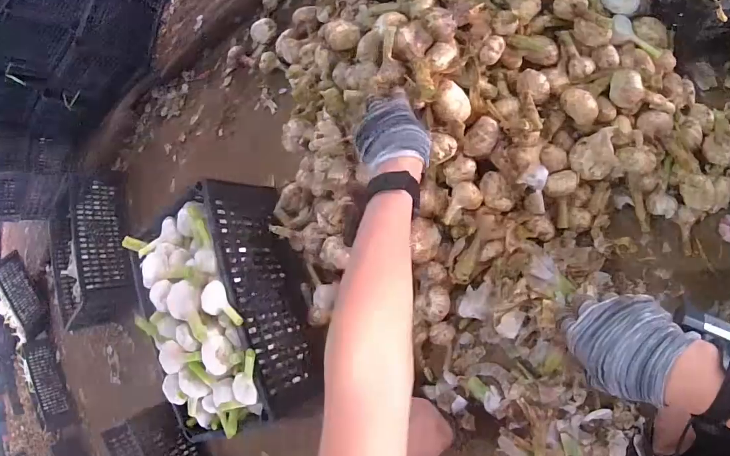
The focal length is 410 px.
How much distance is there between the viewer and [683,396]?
0.193m

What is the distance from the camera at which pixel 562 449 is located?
56.3 cm

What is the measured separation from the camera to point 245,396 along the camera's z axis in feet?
2.023

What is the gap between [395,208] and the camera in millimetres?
391

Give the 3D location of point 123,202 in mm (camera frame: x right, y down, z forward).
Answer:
(-852, -114, 1231)

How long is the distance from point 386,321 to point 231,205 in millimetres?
575

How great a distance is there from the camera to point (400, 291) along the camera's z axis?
34.6cm

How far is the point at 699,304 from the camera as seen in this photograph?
52.3 centimetres

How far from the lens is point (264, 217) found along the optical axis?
0.877m

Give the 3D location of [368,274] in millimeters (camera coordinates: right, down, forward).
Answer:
(3, 38, 339)

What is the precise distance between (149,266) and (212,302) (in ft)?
0.576

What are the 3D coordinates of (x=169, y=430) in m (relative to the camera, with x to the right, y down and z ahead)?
(-0.514, 0.446, 0.827)

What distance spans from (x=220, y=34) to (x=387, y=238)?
44.00 inches

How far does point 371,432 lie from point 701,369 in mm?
235

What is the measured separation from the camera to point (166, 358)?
25.28 inches

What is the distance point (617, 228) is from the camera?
58.8cm
